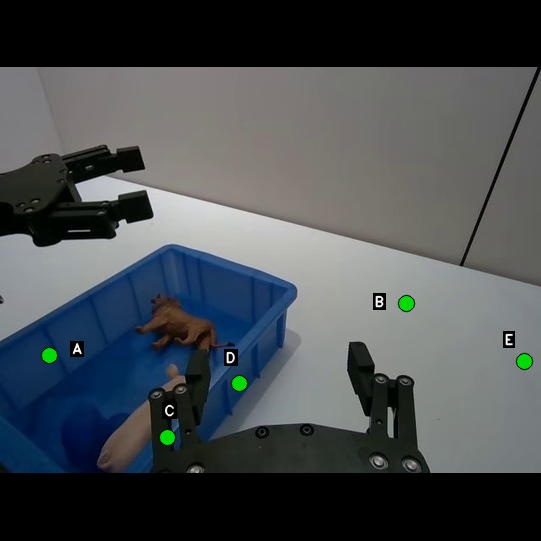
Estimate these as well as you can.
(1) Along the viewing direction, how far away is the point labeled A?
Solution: 30.0 cm.
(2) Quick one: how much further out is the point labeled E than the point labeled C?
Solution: 22.8 cm.
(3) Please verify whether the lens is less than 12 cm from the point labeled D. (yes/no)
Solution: No.
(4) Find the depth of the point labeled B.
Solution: 43.0 cm.
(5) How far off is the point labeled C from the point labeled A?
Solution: 24.1 cm.
